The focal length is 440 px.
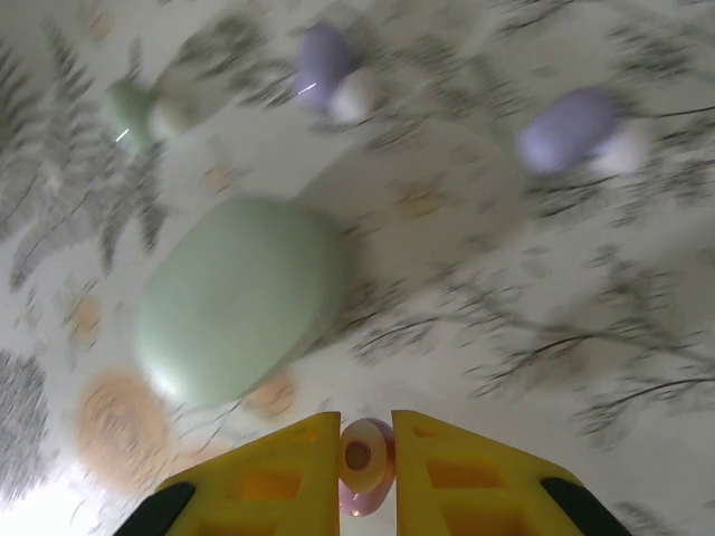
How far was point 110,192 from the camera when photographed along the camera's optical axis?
148 mm

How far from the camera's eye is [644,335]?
0.101m

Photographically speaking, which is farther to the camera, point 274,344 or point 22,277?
point 22,277

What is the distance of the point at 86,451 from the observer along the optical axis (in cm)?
14.9

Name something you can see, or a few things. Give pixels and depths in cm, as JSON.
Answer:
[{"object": "small glossy pinkish earbud", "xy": [363, 460], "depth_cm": 8.7}, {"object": "closed pale green pebble-shaped case", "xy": [240, 299], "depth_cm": 10.2}]

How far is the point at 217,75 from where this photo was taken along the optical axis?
136 millimetres

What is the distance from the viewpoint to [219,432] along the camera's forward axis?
134 mm

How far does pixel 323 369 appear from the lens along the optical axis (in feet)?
0.407

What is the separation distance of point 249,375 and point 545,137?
3.40 inches

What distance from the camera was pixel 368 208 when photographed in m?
0.121

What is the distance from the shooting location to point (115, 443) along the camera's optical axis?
0.478 feet

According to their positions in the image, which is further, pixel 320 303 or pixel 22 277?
pixel 22 277

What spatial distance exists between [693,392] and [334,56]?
11.8cm

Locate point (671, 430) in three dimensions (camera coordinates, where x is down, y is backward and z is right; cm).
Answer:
(3.7, -9.9, 7.1)

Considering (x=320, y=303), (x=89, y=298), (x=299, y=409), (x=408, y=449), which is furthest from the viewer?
(x=89, y=298)

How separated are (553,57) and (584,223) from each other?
0.042 metres

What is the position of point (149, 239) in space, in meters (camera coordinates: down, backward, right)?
(-0.009, -0.143, -0.070)
